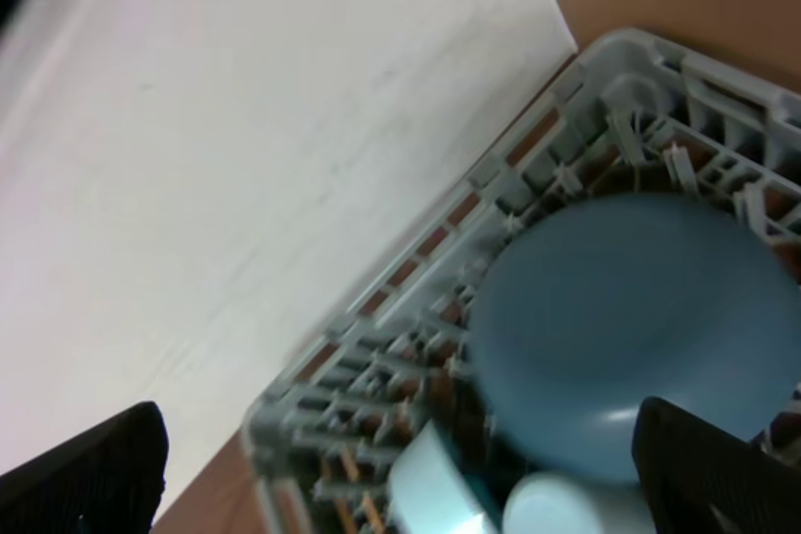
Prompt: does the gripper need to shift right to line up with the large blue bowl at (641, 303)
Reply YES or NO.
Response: YES.

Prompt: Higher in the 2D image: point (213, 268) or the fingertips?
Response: Point (213, 268).

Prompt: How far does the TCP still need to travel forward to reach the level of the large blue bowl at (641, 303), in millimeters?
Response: 161

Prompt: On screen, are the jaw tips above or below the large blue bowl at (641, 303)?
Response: Below.

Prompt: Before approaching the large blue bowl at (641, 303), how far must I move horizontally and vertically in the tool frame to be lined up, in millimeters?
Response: right 139; down 58

